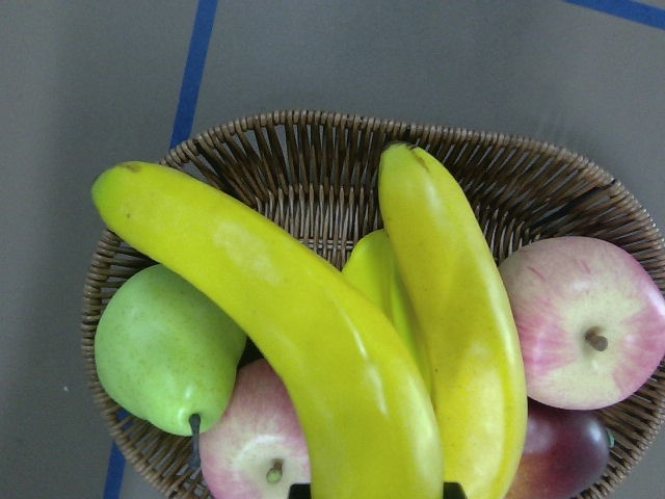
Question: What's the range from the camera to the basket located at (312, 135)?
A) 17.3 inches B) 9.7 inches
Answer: B

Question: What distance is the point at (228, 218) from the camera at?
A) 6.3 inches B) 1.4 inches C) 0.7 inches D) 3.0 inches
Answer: A

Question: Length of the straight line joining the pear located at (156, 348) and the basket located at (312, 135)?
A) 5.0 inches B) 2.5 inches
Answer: A

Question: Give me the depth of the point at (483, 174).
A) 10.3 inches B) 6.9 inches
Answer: A

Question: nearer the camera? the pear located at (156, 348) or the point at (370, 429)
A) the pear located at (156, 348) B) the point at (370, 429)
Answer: B

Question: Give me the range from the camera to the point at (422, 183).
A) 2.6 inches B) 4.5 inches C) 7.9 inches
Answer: C

